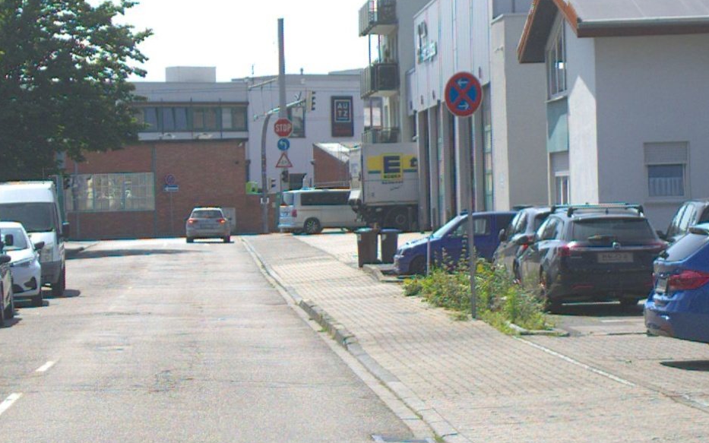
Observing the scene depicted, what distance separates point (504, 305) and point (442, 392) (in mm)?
11950

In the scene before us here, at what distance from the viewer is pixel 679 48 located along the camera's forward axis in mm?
57383

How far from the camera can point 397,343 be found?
30.6 m

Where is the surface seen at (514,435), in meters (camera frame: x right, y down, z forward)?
(1.16, 1.54, 18.93)

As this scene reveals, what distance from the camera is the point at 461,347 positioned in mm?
29305

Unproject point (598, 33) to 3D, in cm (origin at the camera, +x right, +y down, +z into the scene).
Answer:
(559, -429, 6006)

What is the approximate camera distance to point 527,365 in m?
25.7

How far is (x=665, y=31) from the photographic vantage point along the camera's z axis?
57.4m

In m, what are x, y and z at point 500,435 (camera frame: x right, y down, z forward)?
(1.06, 1.53, 18.89)

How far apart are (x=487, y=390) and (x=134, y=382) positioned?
12.5 feet

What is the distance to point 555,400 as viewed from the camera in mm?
21664

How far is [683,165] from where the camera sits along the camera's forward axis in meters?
65.3

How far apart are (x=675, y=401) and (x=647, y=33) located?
37079mm

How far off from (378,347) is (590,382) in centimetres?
727

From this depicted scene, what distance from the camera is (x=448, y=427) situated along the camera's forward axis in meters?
19.9

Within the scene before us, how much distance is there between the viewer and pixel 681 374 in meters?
24.1
